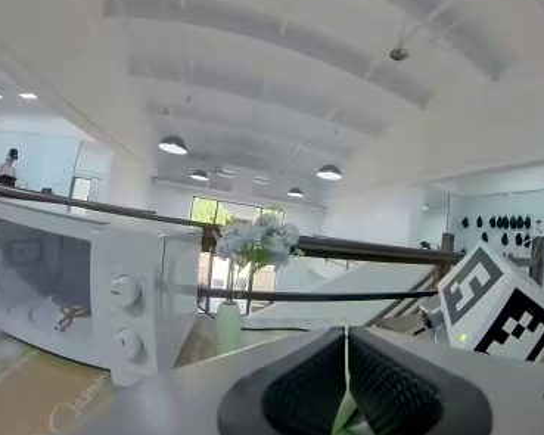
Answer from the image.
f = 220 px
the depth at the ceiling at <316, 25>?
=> About 2.3m
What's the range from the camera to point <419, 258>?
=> About 0.9m
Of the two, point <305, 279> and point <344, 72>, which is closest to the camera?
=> Point <344, 72>
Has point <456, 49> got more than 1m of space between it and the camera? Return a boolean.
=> True
